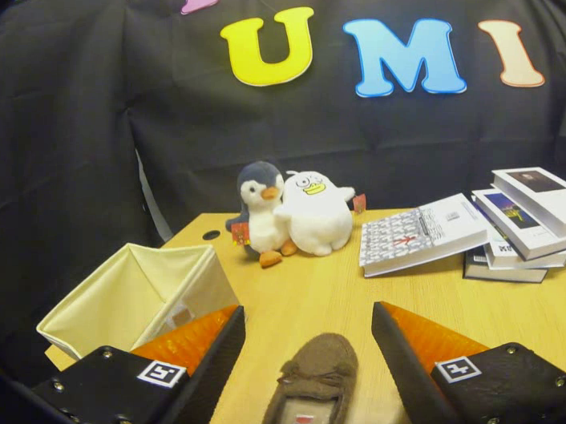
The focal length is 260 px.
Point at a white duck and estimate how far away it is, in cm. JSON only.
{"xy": [313, 212], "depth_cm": 53.6}
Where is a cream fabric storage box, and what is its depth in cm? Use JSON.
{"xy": [140, 296], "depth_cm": 38.8}
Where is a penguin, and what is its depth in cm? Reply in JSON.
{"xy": [260, 212], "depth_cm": 54.8}
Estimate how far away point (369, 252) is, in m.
0.484
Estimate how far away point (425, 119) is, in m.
0.695
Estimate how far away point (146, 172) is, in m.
0.985
